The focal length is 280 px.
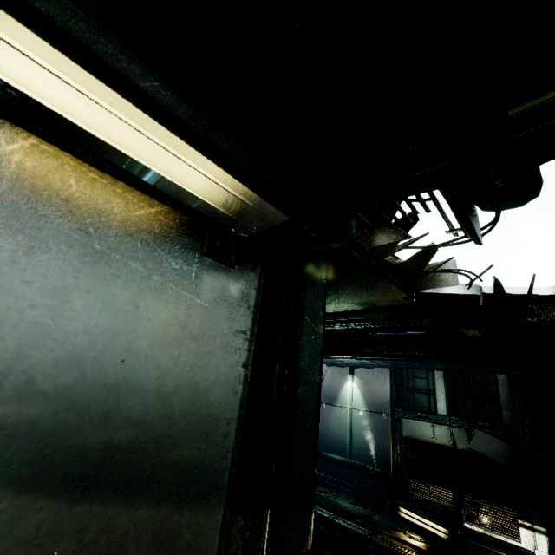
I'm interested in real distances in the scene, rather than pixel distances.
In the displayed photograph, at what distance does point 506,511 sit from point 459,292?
9006 millimetres

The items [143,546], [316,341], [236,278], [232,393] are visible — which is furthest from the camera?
[316,341]

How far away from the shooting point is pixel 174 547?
2.58 feet

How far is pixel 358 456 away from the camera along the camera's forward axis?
10828 millimetres

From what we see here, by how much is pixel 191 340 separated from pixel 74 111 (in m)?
0.69

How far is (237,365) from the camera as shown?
1.04 metres

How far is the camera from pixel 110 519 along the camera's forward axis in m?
0.69

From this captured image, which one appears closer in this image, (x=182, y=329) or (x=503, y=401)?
(x=182, y=329)

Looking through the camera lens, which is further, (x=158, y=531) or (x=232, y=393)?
(x=232, y=393)

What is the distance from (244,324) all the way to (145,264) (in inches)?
17.2

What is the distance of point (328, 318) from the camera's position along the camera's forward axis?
4.38 m

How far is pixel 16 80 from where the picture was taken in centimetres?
59

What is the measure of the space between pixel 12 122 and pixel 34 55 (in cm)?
23

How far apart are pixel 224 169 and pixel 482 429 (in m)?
11.4

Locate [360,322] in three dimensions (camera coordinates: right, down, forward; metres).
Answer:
(1.31, 0.71, 4.39)

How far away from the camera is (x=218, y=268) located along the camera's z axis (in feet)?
3.46

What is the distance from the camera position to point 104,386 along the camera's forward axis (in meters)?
0.73

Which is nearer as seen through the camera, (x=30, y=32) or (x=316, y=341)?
(x=30, y=32)

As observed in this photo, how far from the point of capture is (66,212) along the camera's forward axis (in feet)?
2.40

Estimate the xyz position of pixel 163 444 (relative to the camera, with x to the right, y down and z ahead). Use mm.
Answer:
(-333, 488, 811)

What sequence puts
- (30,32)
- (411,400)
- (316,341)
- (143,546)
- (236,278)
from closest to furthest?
(30,32) < (143,546) < (236,278) < (316,341) < (411,400)

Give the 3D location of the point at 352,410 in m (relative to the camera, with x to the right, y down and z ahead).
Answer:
(3.13, 5.56, 11.59)

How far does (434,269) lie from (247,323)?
102 inches
